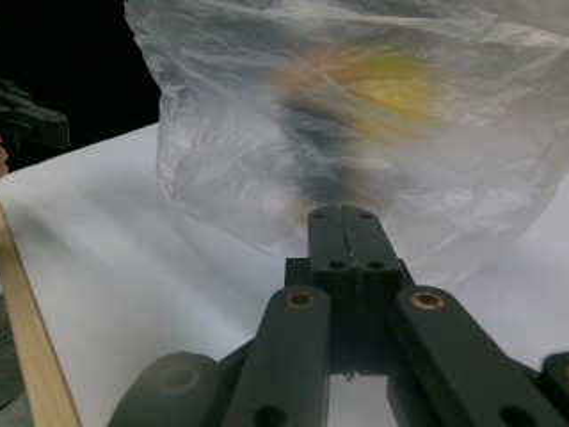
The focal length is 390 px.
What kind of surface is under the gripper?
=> A flat white surface
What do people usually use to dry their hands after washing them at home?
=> A towel
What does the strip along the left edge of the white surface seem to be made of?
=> It seems to be made of light-coloured wood.
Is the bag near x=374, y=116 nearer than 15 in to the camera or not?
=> Yes
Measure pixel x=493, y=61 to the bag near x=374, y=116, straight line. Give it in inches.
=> 2.1 in
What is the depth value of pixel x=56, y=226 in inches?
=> 15.8 in
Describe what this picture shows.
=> A dark gripper with closed jaws points at a crinkled, see-through bag with blurry yellow, orange and dark shapes showing through it, over a white surface.
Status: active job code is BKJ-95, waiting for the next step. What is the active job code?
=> BKJ-95
